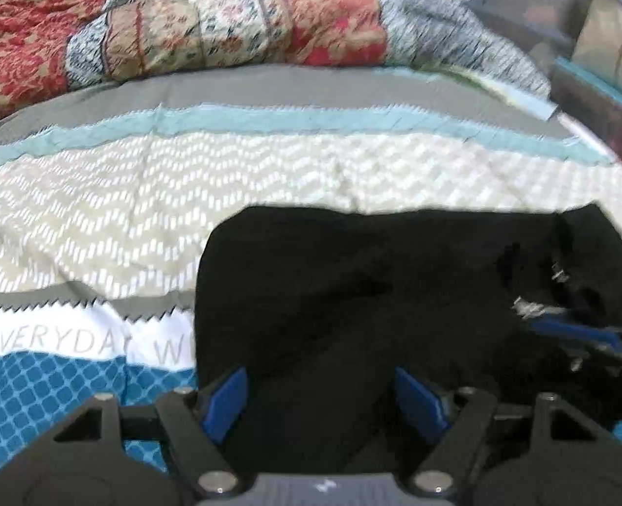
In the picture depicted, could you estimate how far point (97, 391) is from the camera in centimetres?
17.4

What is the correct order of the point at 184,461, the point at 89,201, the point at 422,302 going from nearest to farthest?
the point at 184,461 < the point at 422,302 < the point at 89,201

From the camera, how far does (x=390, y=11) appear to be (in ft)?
2.27

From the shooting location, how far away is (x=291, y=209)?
253 mm

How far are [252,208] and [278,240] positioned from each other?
0.134 feet

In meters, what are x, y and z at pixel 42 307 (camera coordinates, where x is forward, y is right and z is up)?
(0.208, -0.194, -0.034)

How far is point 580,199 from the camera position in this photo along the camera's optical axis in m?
0.42

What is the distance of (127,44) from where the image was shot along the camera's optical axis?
1.741 feet

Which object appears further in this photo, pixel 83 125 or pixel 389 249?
pixel 83 125

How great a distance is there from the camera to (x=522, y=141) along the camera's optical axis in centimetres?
55.0

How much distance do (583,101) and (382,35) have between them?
24.10 inches

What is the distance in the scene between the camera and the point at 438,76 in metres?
0.75

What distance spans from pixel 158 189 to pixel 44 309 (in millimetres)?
164

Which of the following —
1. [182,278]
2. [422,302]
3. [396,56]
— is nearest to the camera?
[422,302]

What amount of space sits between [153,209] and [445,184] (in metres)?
0.31

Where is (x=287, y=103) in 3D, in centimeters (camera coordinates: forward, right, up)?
(53.3, -3.7, 23.3)

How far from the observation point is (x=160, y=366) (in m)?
0.20

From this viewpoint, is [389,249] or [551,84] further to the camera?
[551,84]

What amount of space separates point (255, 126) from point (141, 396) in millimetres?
376

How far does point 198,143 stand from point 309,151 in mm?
133

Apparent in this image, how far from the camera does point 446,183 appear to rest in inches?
15.21

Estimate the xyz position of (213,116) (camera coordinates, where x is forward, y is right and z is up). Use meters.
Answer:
(0.472, -0.135, 0.192)
